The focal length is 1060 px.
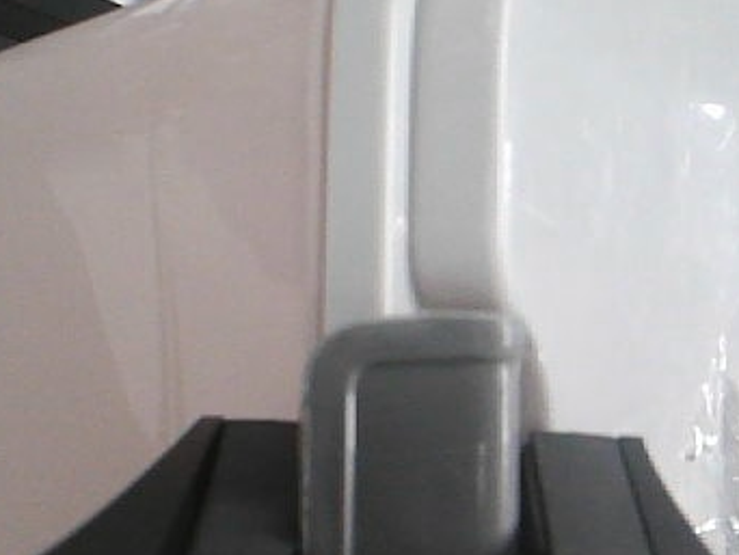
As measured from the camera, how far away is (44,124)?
0.16m

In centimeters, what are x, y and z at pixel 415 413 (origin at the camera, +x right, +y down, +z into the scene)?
(0.4, 1.3, 9.9)

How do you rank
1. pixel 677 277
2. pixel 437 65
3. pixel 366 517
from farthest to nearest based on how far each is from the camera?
pixel 677 277
pixel 437 65
pixel 366 517

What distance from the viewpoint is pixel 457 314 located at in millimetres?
110

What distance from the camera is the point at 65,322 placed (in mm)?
153

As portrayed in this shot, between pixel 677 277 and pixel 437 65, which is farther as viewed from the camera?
pixel 677 277

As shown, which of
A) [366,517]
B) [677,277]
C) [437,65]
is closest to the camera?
[366,517]

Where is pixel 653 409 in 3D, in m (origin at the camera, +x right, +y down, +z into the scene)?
(0.040, 0.019, 0.151)

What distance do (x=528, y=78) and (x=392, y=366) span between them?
0.05 meters

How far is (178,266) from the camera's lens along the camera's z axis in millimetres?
139

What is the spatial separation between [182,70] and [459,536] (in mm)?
79

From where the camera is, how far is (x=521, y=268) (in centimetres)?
12.2

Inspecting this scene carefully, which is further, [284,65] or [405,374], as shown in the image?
[284,65]

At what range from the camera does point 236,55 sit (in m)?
0.14

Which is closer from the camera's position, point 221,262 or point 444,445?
point 444,445

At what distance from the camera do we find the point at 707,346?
169 millimetres

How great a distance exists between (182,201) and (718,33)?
0.10 m

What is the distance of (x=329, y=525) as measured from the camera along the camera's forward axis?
9.3 centimetres

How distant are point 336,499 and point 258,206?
47 millimetres

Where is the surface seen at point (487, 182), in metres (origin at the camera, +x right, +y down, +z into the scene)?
(0.013, -0.011, 0.120)

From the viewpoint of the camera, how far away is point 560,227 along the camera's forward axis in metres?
0.13

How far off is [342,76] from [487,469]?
5.0 cm
